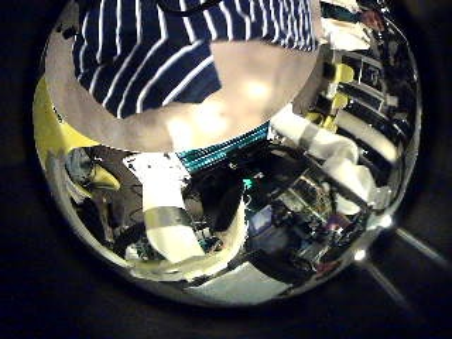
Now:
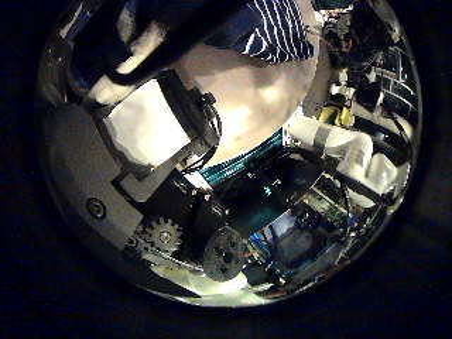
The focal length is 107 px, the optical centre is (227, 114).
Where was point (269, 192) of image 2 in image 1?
[248, 185]
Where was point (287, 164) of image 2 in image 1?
[269, 159]
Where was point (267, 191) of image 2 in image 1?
[247, 184]
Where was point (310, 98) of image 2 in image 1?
[299, 98]
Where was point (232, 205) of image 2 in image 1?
[209, 195]
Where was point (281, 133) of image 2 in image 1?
[267, 127]
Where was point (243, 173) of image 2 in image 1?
[224, 162]
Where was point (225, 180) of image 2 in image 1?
[204, 168]
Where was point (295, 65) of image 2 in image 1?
[294, 59]
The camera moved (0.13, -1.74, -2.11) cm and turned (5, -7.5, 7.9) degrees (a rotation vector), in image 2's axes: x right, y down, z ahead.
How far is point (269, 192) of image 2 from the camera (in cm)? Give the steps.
Match in image 1: (248, 185)
Lens distortion: too large to triangulate
Estimated depth ~ 29.7 cm
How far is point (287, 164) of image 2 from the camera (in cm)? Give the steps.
Match in image 1: (269, 159)
Lens distortion: too large to triangulate
Estimated depth ~ 39.1 cm
